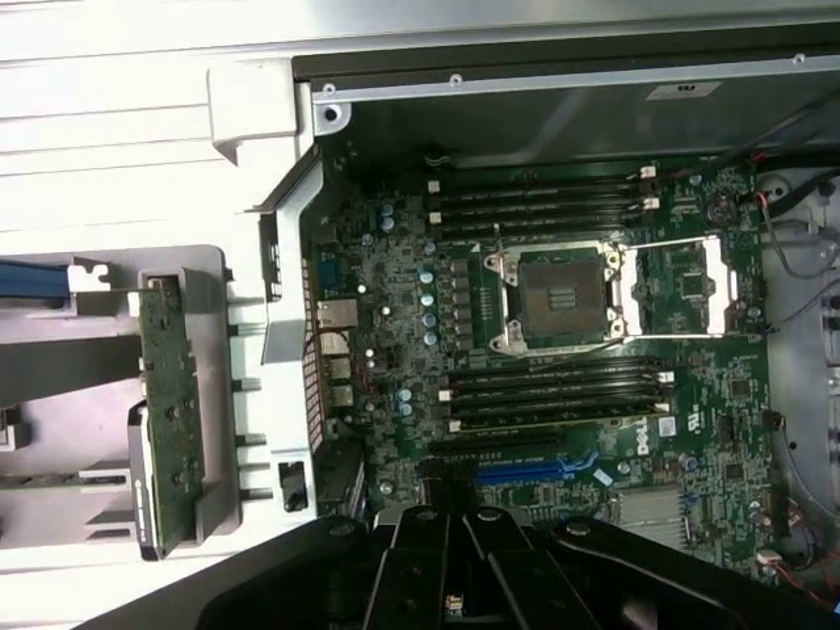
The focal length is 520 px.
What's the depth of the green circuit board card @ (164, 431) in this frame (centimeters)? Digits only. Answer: 29.9
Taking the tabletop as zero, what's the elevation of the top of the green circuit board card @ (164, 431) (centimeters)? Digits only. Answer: 8.3
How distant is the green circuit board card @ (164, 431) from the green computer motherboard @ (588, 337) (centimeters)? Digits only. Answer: 27.5
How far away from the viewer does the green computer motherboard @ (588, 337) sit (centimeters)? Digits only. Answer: 35.3
